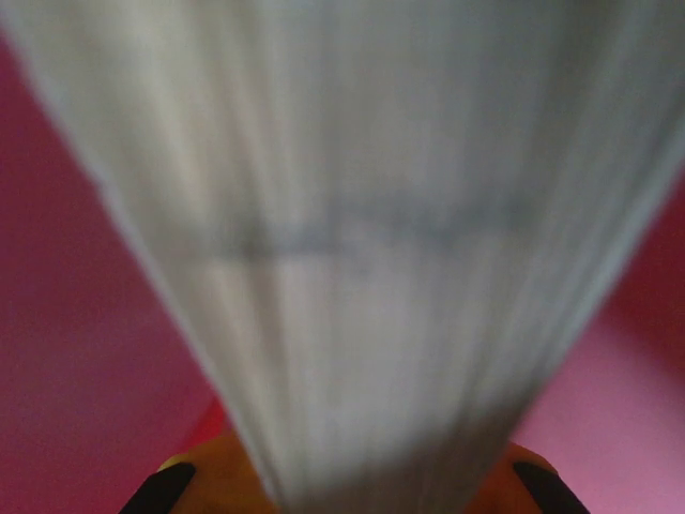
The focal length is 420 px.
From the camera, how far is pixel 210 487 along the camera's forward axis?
0.057m

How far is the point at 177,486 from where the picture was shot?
5.7cm

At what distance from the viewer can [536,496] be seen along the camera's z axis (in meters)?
0.054
